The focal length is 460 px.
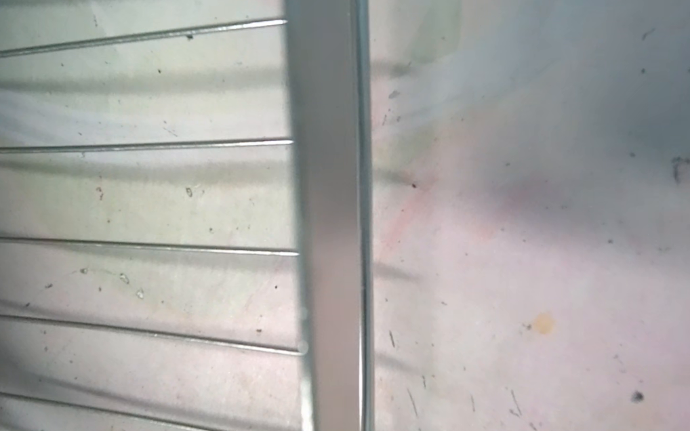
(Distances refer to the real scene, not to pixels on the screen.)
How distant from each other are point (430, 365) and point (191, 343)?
93 mm

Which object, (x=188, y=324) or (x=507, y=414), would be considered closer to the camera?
(x=507, y=414)

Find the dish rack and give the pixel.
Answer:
(323, 153)

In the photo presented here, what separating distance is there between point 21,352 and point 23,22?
5.36 inches

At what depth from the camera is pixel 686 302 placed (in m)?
0.13

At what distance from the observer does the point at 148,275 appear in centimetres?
18.1

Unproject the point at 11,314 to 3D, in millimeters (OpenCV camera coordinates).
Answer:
(-154, 43, 206)

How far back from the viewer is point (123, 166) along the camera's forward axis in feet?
0.58

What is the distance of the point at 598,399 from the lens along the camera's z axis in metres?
0.14

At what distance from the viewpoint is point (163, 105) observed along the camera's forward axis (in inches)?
6.60

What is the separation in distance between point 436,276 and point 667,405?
74 millimetres

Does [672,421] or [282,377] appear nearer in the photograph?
[672,421]

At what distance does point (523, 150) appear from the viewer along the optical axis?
13.6 cm

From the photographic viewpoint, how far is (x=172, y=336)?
0.593 feet

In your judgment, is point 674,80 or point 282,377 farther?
point 282,377

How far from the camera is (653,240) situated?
13.0 centimetres

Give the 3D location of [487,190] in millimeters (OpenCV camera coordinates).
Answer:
(43, -7, 140)

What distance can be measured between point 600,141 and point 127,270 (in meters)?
0.17
